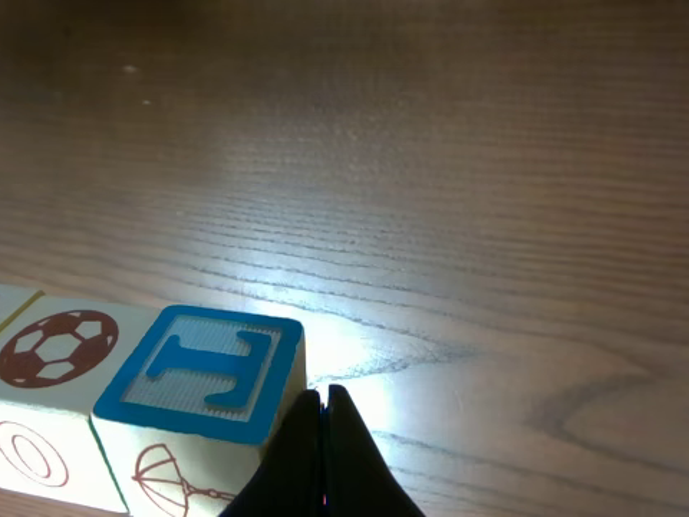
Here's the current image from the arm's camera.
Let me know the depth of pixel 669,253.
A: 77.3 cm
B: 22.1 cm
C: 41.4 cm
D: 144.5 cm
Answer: B: 22.1 cm
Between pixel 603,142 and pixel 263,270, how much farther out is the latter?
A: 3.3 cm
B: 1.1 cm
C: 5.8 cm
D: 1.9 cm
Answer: A: 3.3 cm
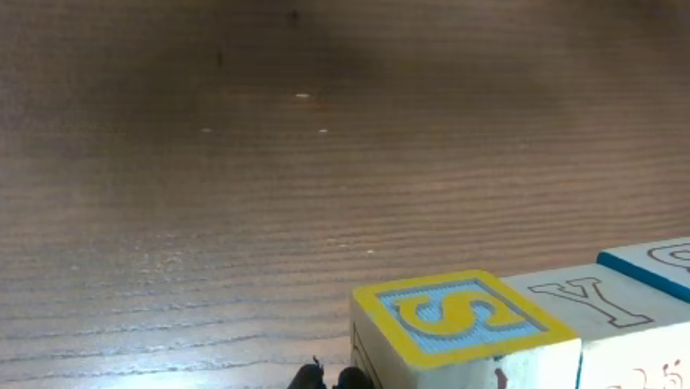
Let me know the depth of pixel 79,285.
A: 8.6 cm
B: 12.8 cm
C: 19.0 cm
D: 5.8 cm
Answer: C: 19.0 cm
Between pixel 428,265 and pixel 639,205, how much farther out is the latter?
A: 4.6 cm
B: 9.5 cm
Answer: A: 4.6 cm
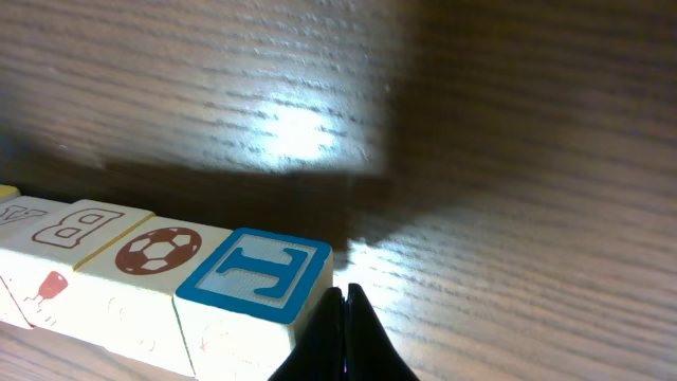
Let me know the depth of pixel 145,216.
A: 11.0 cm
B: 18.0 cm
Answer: A: 11.0 cm
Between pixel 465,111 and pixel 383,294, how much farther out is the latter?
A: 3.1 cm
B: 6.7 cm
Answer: A: 3.1 cm
